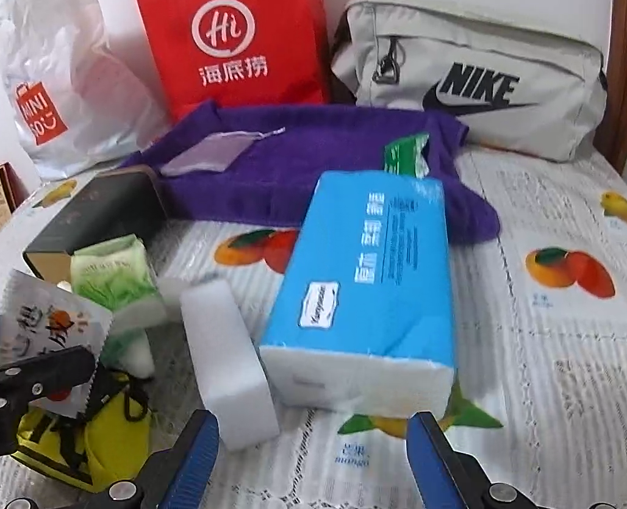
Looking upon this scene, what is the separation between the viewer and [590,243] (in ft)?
0.908

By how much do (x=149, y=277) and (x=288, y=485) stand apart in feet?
0.465

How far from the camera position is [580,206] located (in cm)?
32.0

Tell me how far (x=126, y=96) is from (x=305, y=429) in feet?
1.681

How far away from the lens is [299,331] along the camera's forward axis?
0.164m

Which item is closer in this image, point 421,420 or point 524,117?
point 421,420

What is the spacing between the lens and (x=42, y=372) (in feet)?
0.419

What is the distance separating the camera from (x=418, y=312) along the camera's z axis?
6.43 inches

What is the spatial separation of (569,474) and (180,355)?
0.247 meters

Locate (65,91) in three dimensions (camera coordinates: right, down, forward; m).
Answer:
(-0.327, -0.238, 0.394)

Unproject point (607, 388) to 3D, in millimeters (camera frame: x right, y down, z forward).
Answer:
(187, 74, 172)

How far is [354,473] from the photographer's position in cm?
16.0

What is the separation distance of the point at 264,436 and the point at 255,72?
1.475 ft

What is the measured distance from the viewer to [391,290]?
0.173 meters

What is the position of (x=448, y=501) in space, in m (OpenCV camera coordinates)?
(0.033, 0.057, 0.071)

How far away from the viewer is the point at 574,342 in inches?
7.94

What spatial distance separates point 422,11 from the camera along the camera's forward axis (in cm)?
37.5

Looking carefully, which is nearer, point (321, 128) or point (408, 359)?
point (408, 359)

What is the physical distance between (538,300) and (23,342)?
315mm

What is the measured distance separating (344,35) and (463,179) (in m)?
0.277

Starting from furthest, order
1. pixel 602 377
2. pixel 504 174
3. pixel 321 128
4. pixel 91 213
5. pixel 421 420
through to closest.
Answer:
pixel 321 128 → pixel 504 174 → pixel 91 213 → pixel 602 377 → pixel 421 420

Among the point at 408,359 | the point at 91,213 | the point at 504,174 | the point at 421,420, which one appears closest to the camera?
the point at 421,420

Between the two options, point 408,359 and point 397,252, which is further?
point 397,252
